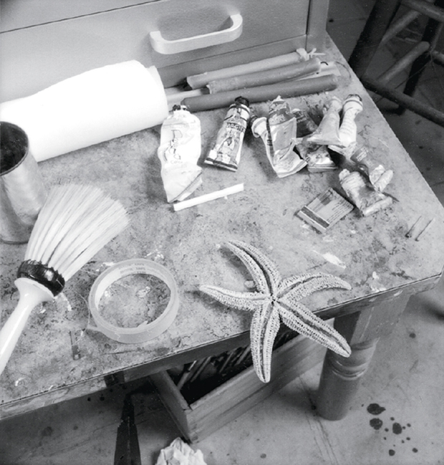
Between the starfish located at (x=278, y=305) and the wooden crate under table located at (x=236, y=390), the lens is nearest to the starfish.
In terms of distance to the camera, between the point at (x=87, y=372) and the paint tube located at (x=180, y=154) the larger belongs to the paint tube located at (x=180, y=154).
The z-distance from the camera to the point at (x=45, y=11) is 101 centimeters.
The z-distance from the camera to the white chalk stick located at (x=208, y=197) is 102 centimeters.
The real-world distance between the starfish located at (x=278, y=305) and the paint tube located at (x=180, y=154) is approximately 24 centimeters.
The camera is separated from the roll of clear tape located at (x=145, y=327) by 89 centimeters.
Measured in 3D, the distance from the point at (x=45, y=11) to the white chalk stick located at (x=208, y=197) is 31 centimeters.
